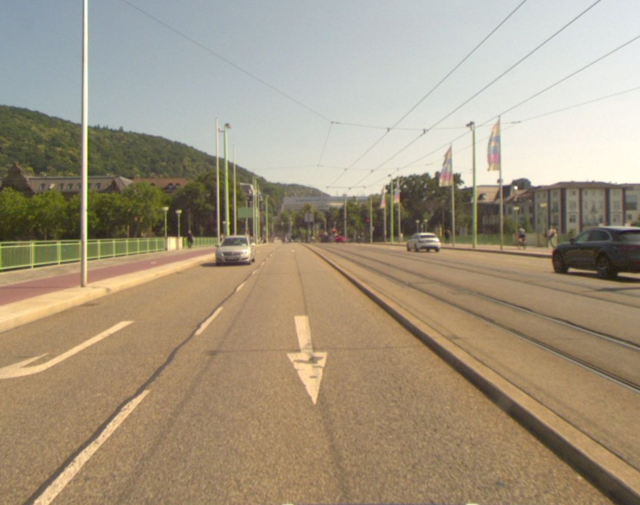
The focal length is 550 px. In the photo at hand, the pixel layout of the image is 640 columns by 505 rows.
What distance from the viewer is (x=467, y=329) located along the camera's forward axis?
27.8 ft

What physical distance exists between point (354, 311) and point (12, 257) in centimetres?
1421

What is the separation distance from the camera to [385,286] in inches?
592

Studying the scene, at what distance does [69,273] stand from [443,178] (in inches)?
1590

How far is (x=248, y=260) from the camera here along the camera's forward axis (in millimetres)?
26050

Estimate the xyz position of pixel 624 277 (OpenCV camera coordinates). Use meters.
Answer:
(8.24, 0.67, 15.55)

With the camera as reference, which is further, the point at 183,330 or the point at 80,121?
the point at 80,121

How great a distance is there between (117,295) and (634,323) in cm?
1183

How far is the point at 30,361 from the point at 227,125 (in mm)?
40191

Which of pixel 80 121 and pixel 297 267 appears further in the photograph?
pixel 297 267

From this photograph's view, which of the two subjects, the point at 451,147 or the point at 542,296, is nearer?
the point at 542,296

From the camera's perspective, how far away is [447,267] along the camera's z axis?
72.3 feet

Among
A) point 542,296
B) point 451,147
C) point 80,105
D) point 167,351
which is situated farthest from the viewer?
point 451,147

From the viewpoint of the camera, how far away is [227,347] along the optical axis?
313 inches

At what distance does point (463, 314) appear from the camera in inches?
396

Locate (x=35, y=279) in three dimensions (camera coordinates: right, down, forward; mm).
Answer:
(-9182, 856, 16950)

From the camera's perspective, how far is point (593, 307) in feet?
35.4

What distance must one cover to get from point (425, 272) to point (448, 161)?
3604cm

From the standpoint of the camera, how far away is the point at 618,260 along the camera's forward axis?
15.8 metres

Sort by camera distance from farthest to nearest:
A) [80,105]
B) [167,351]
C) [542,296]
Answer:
[80,105]
[542,296]
[167,351]

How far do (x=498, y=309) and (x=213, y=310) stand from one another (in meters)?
5.82

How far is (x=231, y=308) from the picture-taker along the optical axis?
38.9 ft

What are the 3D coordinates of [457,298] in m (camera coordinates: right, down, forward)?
(2.96, 1.00, 12.30)
